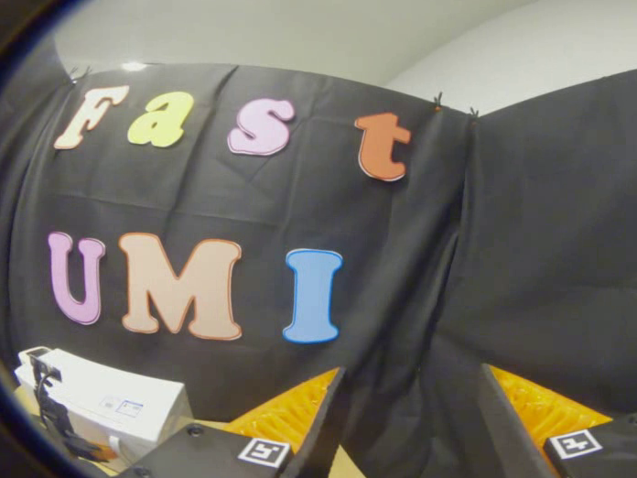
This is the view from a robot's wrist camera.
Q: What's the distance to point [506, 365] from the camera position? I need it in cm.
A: 57 cm.
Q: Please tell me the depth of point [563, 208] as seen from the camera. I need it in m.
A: It's about 0.54 m away.
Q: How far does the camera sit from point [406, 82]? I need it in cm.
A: That's 179 cm.
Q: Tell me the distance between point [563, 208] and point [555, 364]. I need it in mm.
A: Straight line: 452 mm.
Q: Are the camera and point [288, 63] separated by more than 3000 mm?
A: Nope
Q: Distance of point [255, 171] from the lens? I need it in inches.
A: Point [255, 171] sits about 35 in away.
